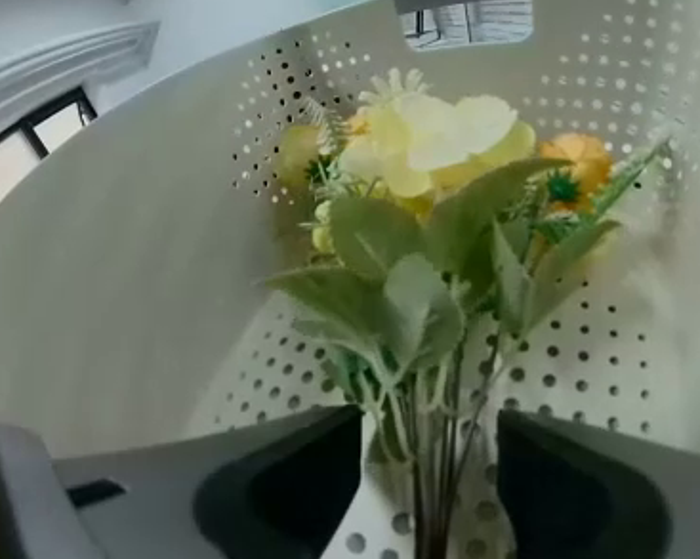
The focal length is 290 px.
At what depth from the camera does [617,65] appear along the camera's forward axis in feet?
0.26

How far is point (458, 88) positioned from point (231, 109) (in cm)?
13.1

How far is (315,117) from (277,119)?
0.03m

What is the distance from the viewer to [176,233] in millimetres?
145

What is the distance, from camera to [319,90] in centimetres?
18.2

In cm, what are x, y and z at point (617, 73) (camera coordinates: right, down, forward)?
(12.2, -10.4, 8.1)

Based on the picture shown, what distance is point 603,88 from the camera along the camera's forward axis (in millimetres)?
91

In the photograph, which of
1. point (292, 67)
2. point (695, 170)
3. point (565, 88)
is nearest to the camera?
point (695, 170)

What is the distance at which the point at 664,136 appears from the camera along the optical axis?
0.08 metres

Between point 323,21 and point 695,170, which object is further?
point 323,21

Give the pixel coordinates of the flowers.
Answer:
(433, 178)

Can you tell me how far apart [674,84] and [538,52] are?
0.229 feet

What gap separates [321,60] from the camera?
0.548 feet

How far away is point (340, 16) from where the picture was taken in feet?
0.46

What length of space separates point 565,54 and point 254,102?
0.577 ft

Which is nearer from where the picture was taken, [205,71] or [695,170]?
[695,170]

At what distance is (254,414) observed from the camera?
6.14 inches

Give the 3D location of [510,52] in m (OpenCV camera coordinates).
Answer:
(0.074, -0.119, 0.108)
